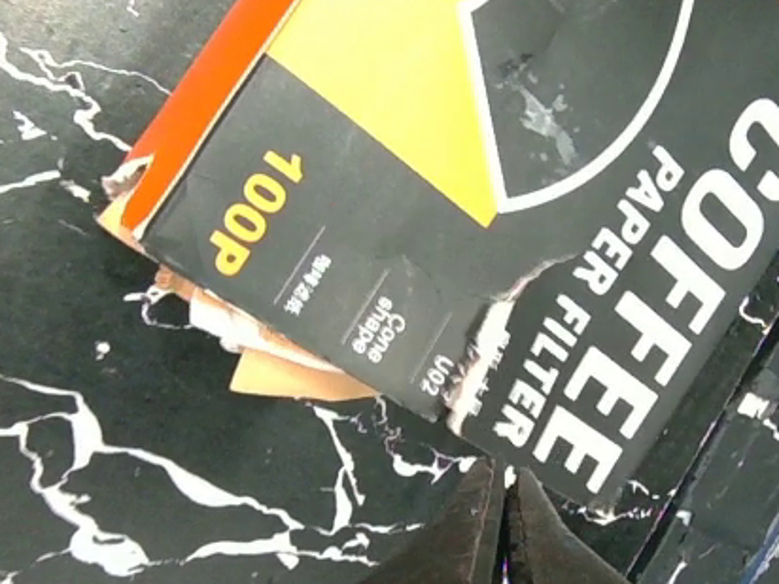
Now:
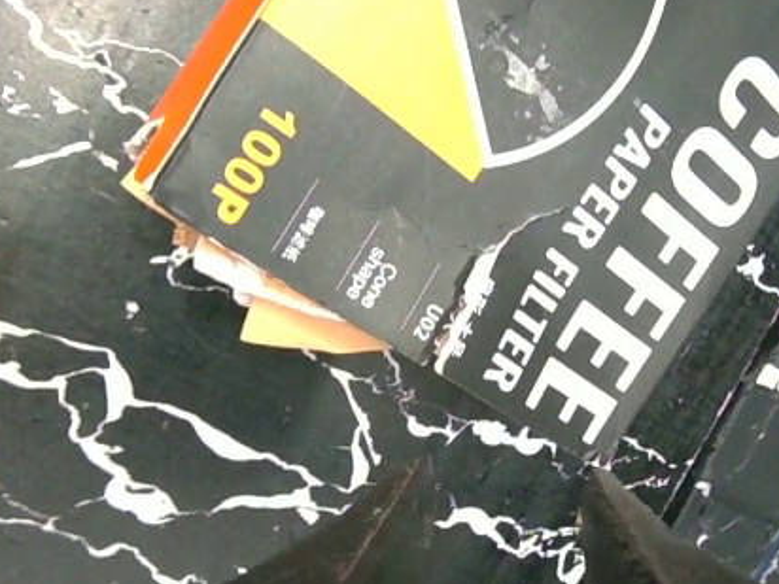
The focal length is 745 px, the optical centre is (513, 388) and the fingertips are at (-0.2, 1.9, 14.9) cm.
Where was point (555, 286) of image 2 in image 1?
[566, 334]
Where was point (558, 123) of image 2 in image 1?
[574, 166]
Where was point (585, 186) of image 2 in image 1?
[597, 230]
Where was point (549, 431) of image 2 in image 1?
[555, 481]
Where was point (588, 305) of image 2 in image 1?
[597, 351]
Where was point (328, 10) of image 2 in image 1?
[339, 46]
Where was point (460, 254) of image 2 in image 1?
[471, 303]
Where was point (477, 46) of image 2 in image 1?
[495, 85]
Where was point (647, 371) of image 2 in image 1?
[653, 417]
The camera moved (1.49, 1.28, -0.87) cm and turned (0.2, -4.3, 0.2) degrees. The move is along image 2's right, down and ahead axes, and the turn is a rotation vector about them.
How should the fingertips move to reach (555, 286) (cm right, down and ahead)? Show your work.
Match in image 1: (566, 334)
Lens distortion: small
With the camera's turn undone = (566, 334) rotated by (-0.2, 4.3, -0.2) degrees = (622, 336)
Shift in x = 622 - 555 = 67 px
Pixels from centre = 622 - 513 = 109 px
Depth = (focal length * move right - pixels from centre * move ahead) / shift = (745 * 1.49 - 109 * (-0.87)) / 67 = (1110.05 - (-94.83)) / 67 = 1204.88 / 67 = 18.0 cm
Right of the camera = (x - centre x) * depth / focal length = (555 - 513) * 18.0 / 745 = 1.0 cm
Down from the camera = (y - centre y) * depth / focal length = (286 - 388) * 18.0 / 745 = -2.5 cm
From the fingertips = (right, down, depth) - fingertips = (1.0, -2.5, 18.0) - (-0.2, 1.9, 14.9) = (1.2, -4.4, 3.1) cm
Between the fingers? no
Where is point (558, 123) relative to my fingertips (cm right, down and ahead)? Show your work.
Match in image 1: (574, 166)
Lens distortion: small
With the camera's turn undone = (574, 166) rotated by (-0.2, 4.3, -0.2) degrees = (630, 167)
Shift in x = 630 - 558 = 72 px
Pixels from centre = 630 - 513 = 117 px
Depth = (focal length * move right - pixels from centre * move ahead) / shift = (745 * 1.49 - 117 * (-0.87)) / 72 = (1110.05 - (-101.79)) / 72 = 1211.84 / 72 = 16.8 cm
Right of the camera = (x - centre x) * depth / focal length = (558 - 513) * 16.8 / 745 = 1.0 cm
Down from the camera = (y - centre y) * depth / focal length = (123 - 388) * 16.8 / 745 = -6.0 cm
From the fingertips = (right, down, depth) - fingertips = (1.0, -6.0, 16.8) - (-0.2, 1.9, 14.9) = (1.2, -7.9, 1.9) cm
Between the fingers? no
